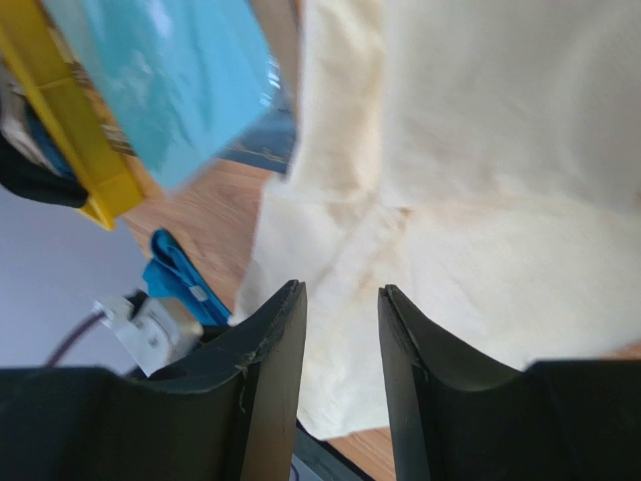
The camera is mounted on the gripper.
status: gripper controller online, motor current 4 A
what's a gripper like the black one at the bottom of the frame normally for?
It's used to grasp and hold objects so they can be picked up and moved.
Taking 0.29m as the threshold, is the point at (427, 87) beyond it from the camera? Return a boolean.
False
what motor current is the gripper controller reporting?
It's reporting a motor current of 4 A.
I'd like the distance from the camera to the bin at (61, 111). No need to be exact.
0.50m
What's the z-distance of the cream cloth at (541, 201) from the camera? No need to be exact.
0.17m
How far is the point at (513, 109) from where the picture was taken? No need to be exact.
0.16m
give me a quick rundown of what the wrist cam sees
Two black gripper fingers point at a large cream cloth lying on a wood-look surface. To the left there's a yellow container with fabric in it, a light blue item, a small dark blue fabric piece and a blurry white device with a cable. Much of the view is a bit out of focus.
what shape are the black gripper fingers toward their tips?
Tapered, narrowing to the tips
